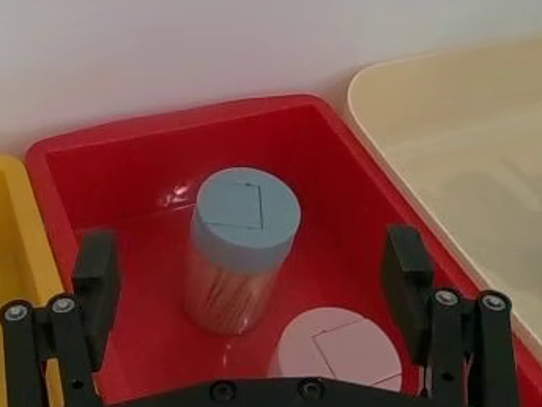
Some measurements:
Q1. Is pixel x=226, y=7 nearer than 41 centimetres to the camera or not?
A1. Yes.

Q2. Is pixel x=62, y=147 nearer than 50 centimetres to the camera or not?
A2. Yes.

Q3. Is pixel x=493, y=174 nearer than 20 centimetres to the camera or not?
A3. No.

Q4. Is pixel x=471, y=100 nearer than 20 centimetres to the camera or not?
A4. No.

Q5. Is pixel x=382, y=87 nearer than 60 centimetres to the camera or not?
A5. Yes.

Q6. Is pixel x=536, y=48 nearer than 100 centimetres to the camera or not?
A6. Yes.

